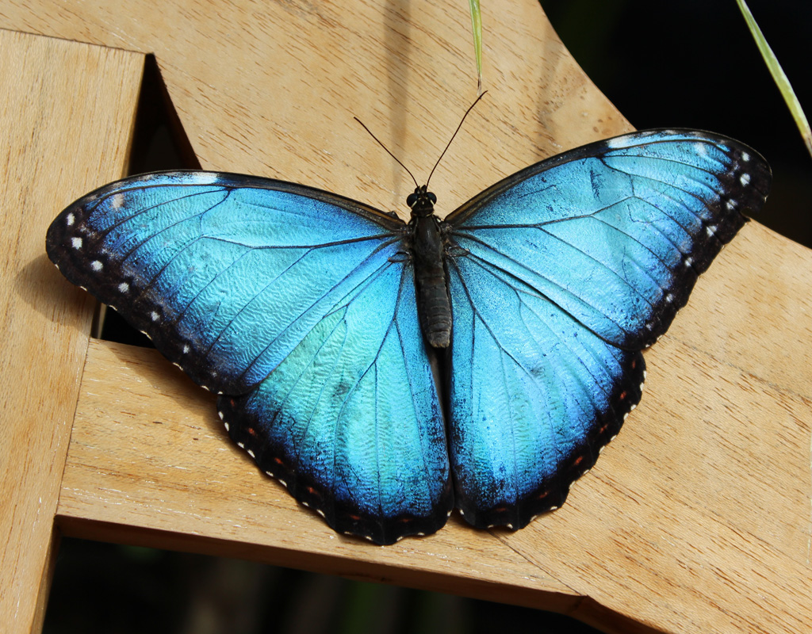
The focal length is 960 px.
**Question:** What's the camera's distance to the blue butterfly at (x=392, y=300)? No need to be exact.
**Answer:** Roughly 16 cm from the viewpoint.

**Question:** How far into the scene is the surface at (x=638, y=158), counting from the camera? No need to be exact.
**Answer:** 15 cm or so.

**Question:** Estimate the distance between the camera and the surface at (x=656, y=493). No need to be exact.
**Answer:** Its depth is about 15 cm.

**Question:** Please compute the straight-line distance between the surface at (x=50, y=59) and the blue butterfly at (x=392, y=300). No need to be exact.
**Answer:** 7 cm

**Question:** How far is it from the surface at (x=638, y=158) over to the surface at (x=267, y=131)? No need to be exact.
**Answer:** roughly 6 cm

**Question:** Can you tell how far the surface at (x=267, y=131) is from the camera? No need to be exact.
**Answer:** Close to 15 cm.

